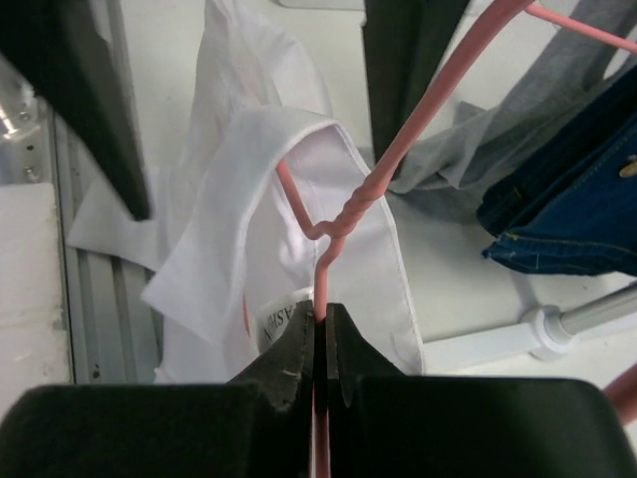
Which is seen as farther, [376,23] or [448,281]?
[448,281]

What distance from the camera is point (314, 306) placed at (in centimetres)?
13.1

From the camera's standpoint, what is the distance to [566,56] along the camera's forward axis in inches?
11.00

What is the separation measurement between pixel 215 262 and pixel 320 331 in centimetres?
6.8

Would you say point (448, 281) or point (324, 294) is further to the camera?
point (448, 281)

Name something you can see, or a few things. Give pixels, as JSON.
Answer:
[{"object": "hanger", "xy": [352, 208]}]

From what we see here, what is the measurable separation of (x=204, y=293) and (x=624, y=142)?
0.243 m

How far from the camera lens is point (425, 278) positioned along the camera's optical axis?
1.541 feet

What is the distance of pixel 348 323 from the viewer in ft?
0.394

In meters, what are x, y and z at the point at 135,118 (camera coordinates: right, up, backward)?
(-0.202, 0.132, -0.469)

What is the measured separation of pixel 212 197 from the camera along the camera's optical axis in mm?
175

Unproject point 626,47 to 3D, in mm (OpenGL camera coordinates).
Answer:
(156, 97, -212)

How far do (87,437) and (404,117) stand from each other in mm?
136

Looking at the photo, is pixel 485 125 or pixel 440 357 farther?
pixel 440 357

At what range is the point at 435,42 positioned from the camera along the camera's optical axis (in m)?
0.129

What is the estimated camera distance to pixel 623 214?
303mm

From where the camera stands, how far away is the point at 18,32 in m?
0.100

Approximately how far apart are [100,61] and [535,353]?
0.480 metres
